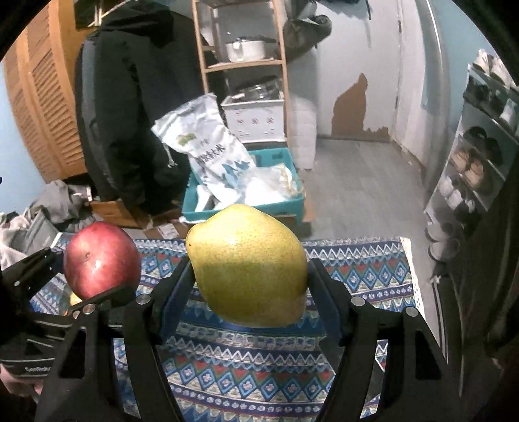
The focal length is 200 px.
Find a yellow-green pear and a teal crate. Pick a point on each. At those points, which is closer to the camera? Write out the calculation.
Yellow-green pear: at (249, 261), depth ≈ 8.9 cm
Teal crate: at (269, 157), depth ≈ 72.0 cm
Compare the depths: 8.9 < 72.0
Answer: yellow-green pear
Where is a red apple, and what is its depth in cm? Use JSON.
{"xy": [101, 260], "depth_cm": 10.3}
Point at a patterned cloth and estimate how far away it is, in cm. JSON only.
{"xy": [226, 371], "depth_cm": 25.9}
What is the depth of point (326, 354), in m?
0.251
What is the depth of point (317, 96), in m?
0.876
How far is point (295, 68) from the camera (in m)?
0.773
